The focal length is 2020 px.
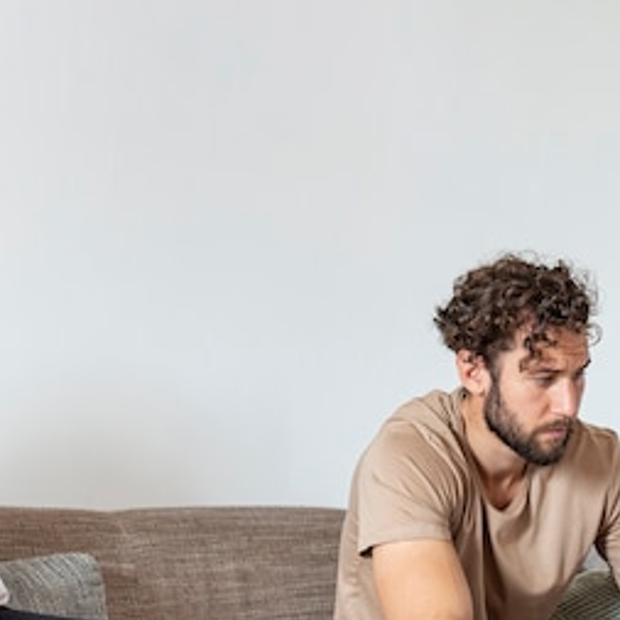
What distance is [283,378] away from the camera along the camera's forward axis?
374cm

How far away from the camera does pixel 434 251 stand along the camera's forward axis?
3.94m

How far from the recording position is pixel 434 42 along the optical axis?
397 centimetres

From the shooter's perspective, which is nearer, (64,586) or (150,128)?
(64,586)

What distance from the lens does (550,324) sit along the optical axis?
2.80 m

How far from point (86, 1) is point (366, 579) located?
1.23 metres

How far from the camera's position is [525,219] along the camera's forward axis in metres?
4.06

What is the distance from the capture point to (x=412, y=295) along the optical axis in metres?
3.90

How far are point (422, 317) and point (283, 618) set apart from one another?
82 cm

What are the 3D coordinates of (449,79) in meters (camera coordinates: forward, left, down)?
(3.99, -0.28, -0.46)

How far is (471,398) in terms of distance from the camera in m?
2.91

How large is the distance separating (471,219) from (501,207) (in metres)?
0.08

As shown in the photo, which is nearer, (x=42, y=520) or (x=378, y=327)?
(x=42, y=520)

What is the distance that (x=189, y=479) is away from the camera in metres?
3.62

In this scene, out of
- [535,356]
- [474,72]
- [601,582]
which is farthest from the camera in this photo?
[474,72]

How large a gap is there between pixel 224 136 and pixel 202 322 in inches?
13.6

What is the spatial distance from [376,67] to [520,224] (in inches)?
17.6

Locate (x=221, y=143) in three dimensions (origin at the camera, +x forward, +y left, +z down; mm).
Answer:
(3687, 162, -306)

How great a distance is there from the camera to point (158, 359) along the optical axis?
359 centimetres

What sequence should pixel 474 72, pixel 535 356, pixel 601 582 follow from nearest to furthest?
pixel 535 356 → pixel 601 582 → pixel 474 72

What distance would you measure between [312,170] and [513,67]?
0.54 meters

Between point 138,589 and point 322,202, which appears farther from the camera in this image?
point 322,202

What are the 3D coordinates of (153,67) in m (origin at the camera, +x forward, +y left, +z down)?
(3.61, 0.28, -0.44)
